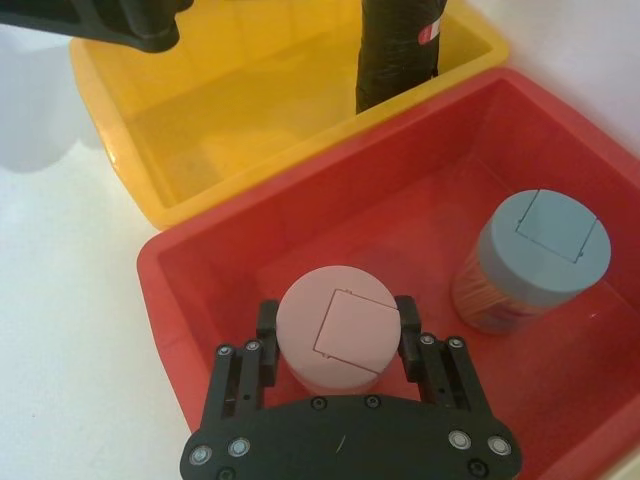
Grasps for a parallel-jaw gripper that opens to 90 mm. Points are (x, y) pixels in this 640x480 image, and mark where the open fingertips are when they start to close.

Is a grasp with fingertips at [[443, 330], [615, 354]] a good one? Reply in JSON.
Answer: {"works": false, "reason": "slips"}

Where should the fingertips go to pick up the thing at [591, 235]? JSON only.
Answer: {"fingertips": [[464, 220], [588, 318]]}

